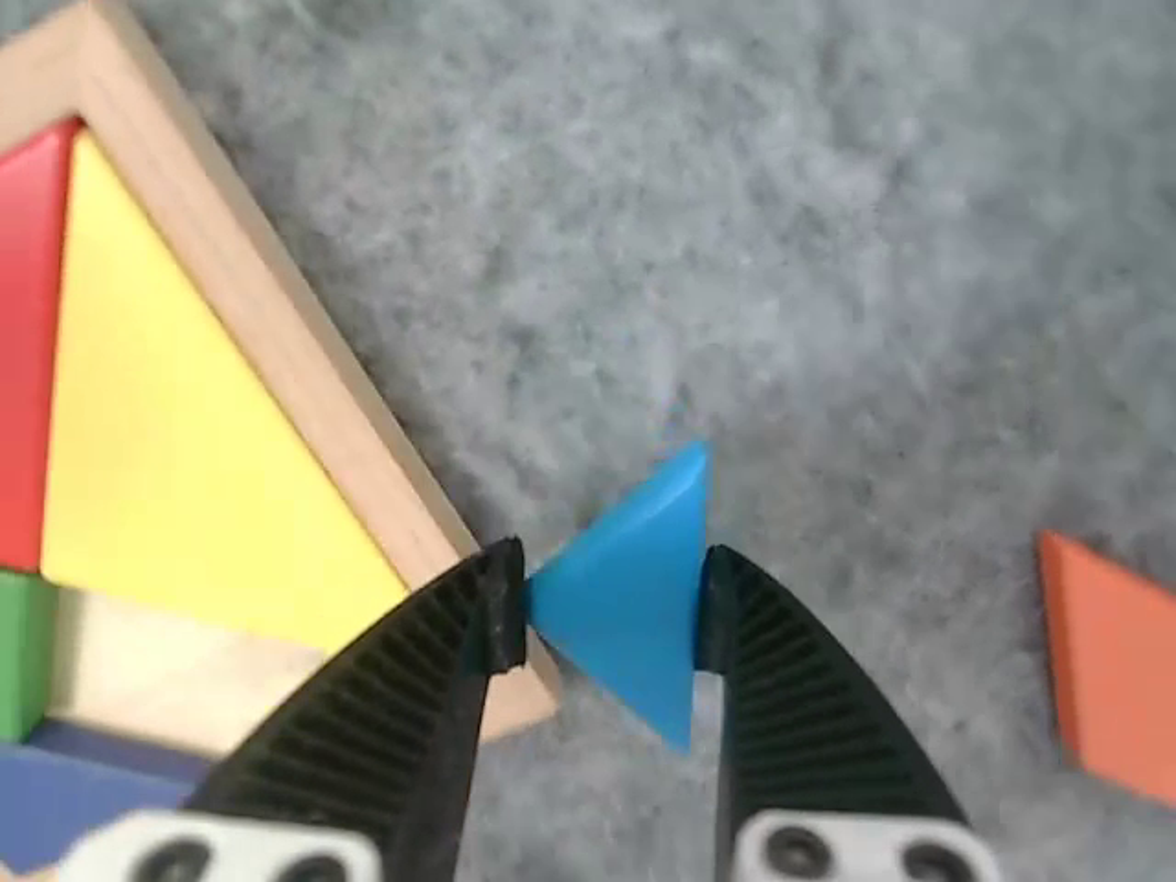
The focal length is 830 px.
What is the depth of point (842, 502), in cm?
13.7
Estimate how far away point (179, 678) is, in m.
0.145
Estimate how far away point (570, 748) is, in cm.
15.7
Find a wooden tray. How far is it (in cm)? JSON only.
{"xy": [278, 311], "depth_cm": 11.3}
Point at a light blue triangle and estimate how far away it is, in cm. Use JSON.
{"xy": [625, 599], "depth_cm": 11.8}
